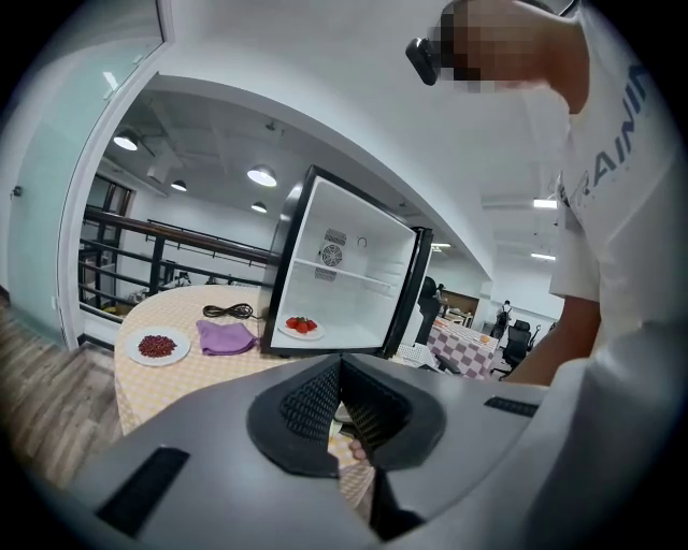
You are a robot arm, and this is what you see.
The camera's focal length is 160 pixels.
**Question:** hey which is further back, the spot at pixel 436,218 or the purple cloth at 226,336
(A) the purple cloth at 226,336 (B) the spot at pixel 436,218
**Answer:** (B) the spot at pixel 436,218

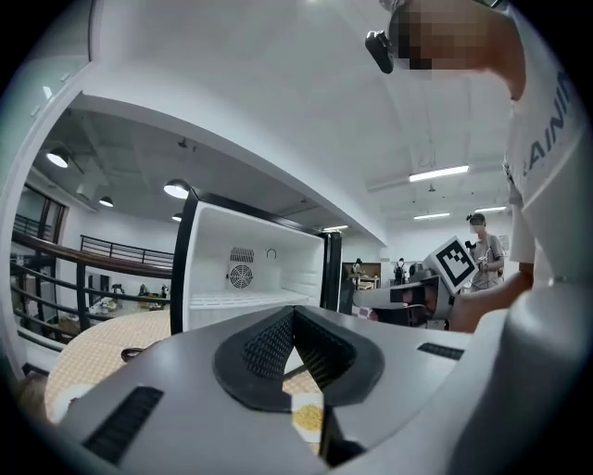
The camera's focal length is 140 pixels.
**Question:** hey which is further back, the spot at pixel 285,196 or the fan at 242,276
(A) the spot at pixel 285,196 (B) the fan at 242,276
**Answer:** (A) the spot at pixel 285,196

